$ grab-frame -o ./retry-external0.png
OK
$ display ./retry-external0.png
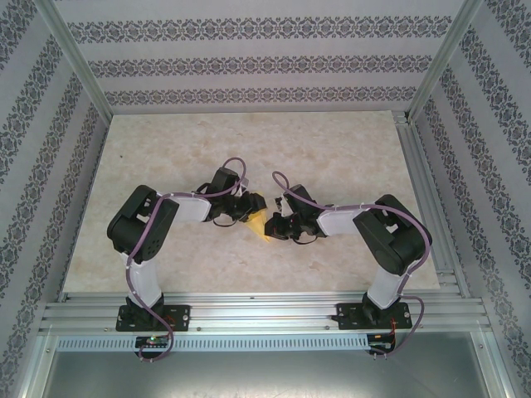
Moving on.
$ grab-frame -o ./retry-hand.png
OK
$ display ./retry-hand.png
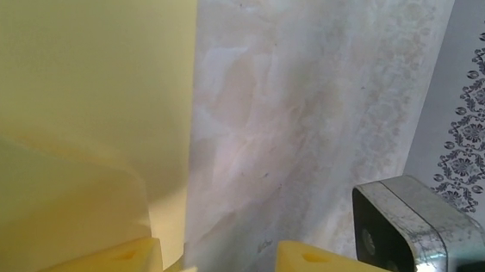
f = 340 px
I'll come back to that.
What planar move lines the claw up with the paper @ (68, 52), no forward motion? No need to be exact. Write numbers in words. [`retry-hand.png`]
Left by three centimetres, up by six centimetres.

